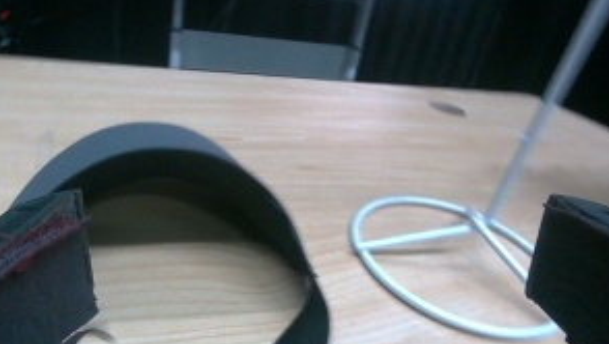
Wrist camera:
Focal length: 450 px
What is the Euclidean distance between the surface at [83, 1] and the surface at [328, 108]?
~1.444 m
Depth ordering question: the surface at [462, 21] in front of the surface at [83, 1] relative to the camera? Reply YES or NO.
NO
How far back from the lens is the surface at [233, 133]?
~0.403 m
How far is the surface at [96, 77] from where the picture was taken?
~0.463 m
